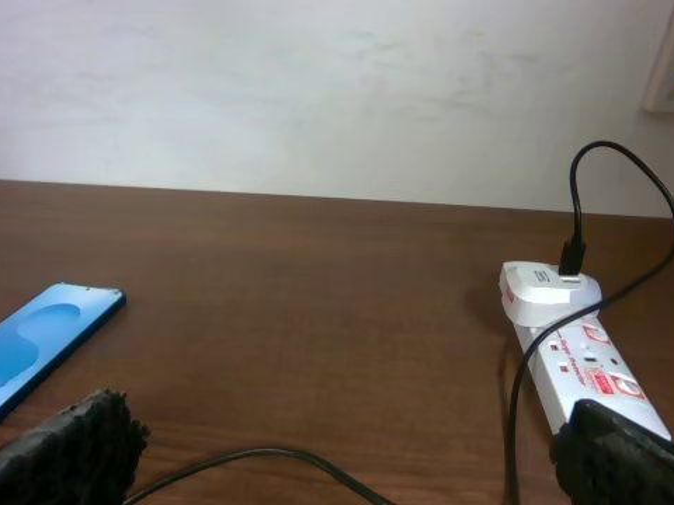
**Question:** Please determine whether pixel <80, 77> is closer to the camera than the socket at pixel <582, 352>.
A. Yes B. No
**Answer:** B. No

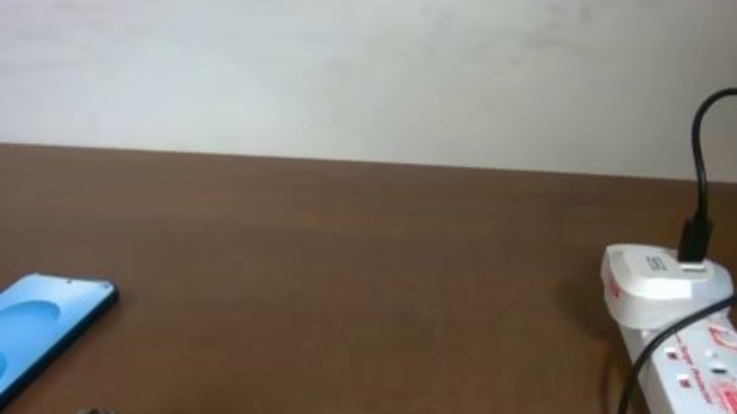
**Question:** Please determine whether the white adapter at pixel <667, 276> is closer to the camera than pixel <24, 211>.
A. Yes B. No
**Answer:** A. Yes

